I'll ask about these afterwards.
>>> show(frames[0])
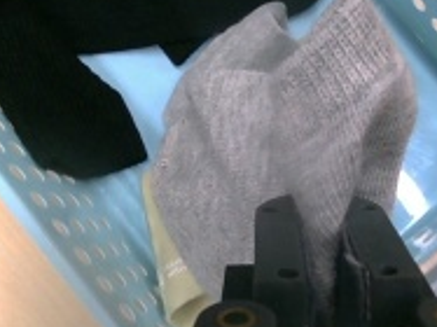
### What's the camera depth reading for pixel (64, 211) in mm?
231

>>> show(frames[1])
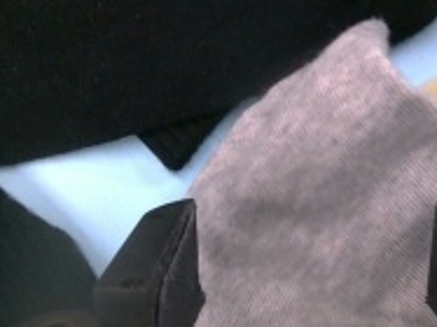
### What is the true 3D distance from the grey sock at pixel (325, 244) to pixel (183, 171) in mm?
56

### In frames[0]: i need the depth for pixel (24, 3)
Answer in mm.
288

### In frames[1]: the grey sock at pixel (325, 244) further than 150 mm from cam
no

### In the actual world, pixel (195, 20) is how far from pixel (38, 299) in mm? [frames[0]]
174

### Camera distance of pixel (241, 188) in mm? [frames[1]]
91

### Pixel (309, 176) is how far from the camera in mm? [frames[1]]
95

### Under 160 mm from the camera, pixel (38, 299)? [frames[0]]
no

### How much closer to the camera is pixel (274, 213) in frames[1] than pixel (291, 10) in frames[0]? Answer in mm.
182

